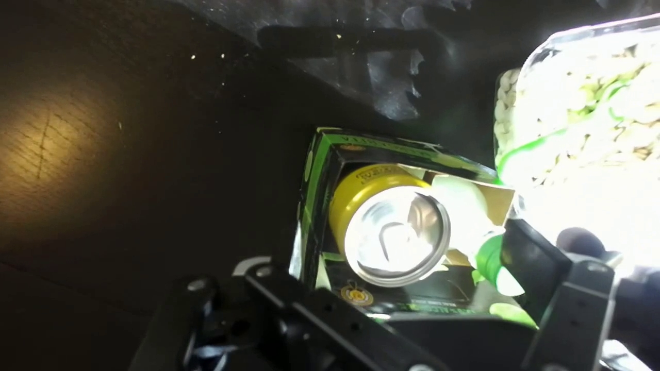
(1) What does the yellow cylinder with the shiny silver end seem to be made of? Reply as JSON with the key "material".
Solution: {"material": "metal"}
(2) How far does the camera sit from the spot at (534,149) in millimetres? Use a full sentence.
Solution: The depth of the spot at (534,149) is 258 millimeters.
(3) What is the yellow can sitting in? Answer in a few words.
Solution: An open box
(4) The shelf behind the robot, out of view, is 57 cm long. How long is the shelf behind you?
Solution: The shelf behind me is 57 cm long.
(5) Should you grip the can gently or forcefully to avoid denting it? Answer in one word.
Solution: Gently
